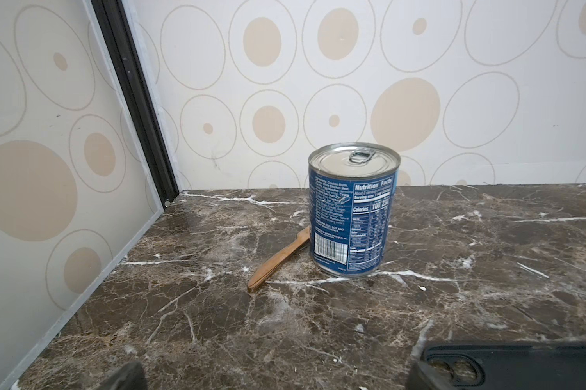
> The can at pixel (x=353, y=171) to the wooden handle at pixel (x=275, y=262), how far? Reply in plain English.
That's roughly 0.129 meters.
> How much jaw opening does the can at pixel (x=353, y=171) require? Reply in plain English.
Looks like 0.077 meters.
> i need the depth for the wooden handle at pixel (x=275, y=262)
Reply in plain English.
0.304 meters.
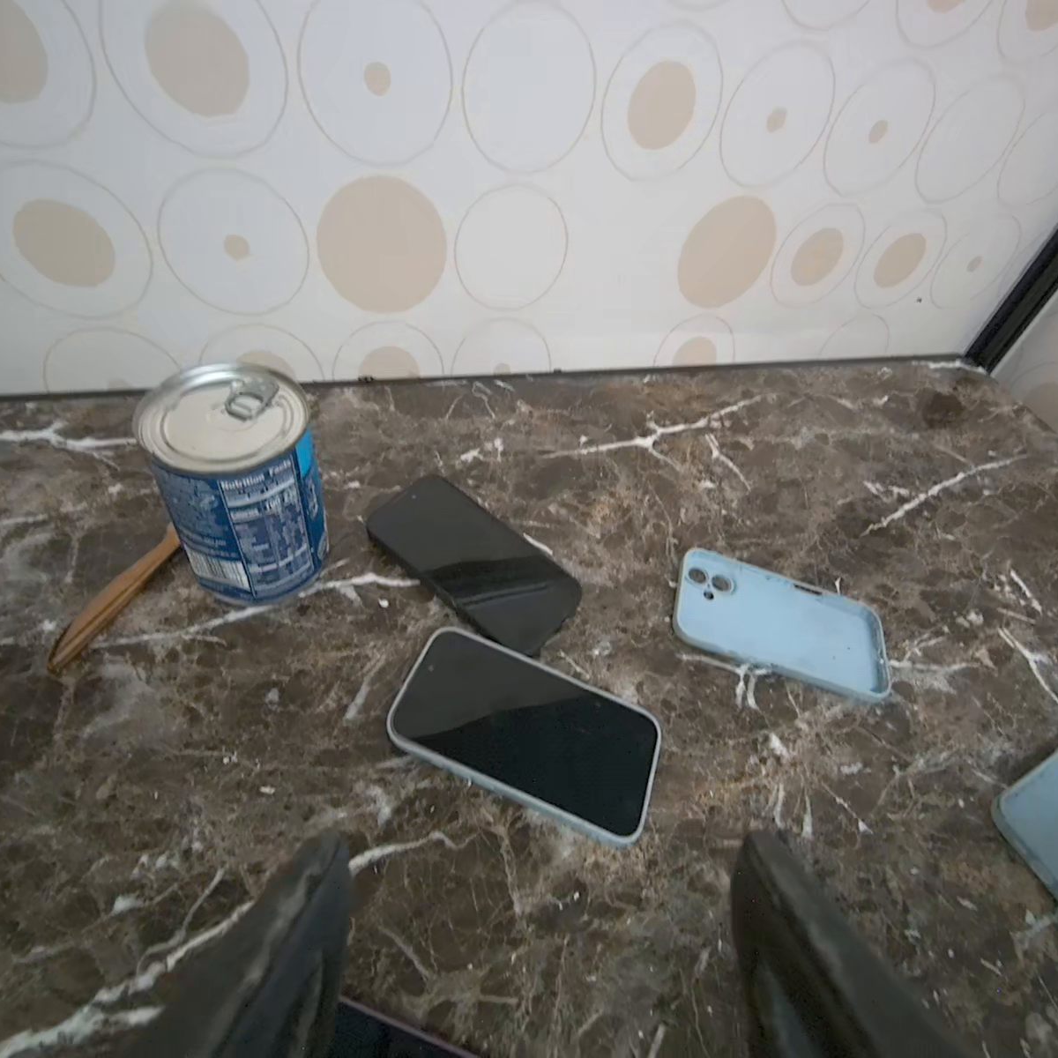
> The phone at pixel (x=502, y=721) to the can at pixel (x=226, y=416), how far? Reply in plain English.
That's roughly 0.221 meters.
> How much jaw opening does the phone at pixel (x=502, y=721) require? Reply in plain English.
Looks like 0.074 meters.
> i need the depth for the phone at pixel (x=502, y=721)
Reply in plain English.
0.341 meters.
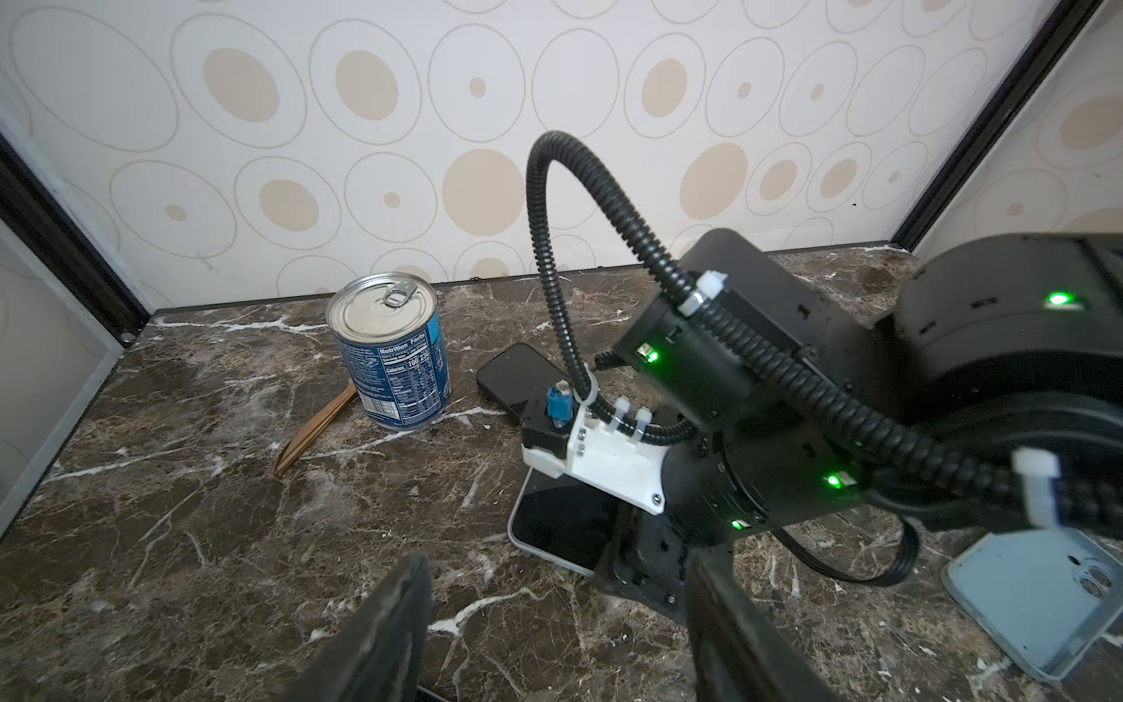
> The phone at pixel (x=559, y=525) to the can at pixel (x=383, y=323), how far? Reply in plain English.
That's roughly 0.207 meters.
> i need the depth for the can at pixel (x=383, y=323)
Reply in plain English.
0.316 meters.
